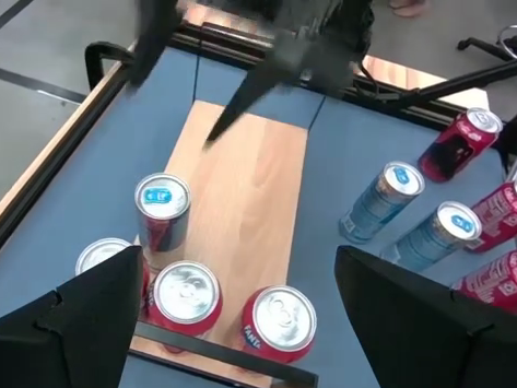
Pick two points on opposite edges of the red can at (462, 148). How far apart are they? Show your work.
True size ≈ 6.0 cm
Edges: (445, 130), (472, 158)
Size in pixels = √((472 - 445)² + (158 - 130)²) = 39 px
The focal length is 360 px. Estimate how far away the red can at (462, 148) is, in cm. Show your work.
Depth = focal length × true size / size in pixels = 360 × 6.0 / 39 = 55.4 cm
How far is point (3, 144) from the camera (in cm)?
160.0
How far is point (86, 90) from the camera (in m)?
1.866
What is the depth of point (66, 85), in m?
1.863
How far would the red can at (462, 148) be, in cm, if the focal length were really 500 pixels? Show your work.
Depth = focal length × true size / size in pixels = 500 × 6.0 / 39 = 76.9 cm
